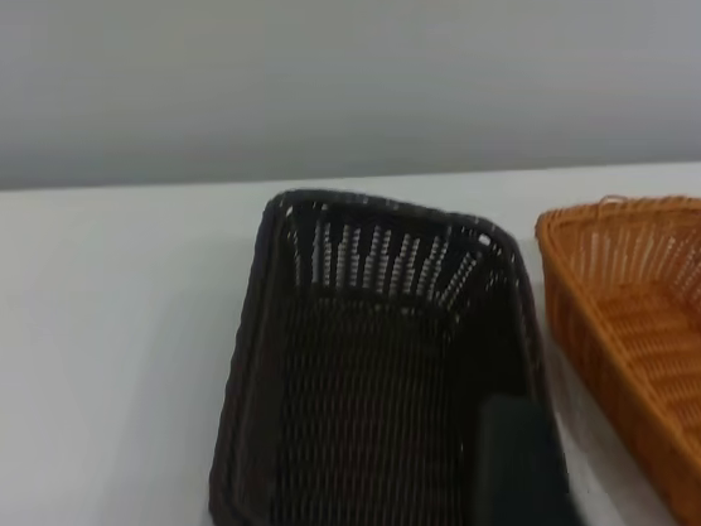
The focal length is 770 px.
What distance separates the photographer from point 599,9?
820mm

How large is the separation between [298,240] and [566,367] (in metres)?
0.247

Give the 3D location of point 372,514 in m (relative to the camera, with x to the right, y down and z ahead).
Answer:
(0.014, 0.165, 0.504)

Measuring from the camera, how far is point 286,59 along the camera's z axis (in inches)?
30.20

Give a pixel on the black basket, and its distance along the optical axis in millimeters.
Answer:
(371, 384), 586 millimeters

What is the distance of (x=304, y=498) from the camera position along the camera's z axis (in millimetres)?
507

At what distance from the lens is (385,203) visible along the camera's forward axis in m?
0.608

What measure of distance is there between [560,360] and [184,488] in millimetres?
323

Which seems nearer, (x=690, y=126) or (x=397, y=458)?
(x=397, y=458)

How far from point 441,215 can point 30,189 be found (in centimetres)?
43.5

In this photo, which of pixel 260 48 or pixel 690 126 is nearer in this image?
pixel 260 48

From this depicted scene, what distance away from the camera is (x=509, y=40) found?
32.28 inches

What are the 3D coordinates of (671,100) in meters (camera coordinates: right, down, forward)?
(0.385, -0.195, 0.939)

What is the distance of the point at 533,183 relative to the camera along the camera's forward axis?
85.7 centimetres

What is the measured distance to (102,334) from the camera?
0.603 meters

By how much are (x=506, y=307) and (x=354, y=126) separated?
0.347 meters

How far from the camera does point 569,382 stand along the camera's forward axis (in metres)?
0.631

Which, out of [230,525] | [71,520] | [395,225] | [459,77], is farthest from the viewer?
[459,77]
